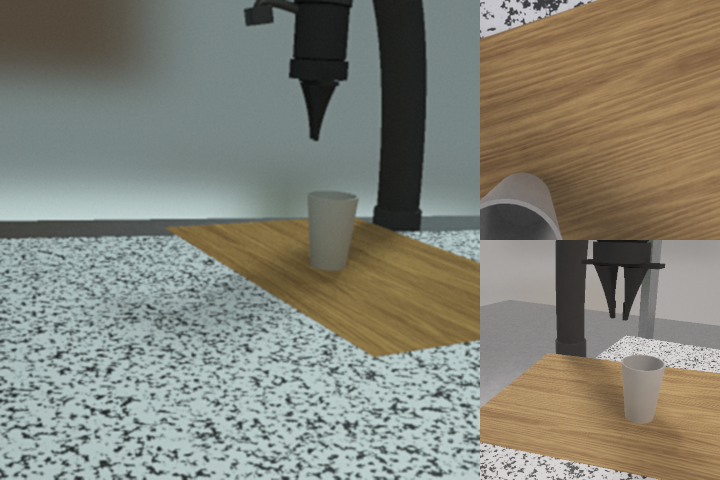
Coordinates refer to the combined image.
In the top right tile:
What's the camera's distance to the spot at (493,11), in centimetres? The depth is 30.7 centimetres.
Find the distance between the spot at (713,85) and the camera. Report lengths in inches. About 13.1 inches from the camera.
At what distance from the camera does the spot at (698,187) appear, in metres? That's 0.343 metres.
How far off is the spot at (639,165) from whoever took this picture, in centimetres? 33.5 centimetres.
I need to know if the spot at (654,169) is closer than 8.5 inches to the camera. Nope
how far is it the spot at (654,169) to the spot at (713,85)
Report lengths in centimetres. Around 8.6 centimetres.
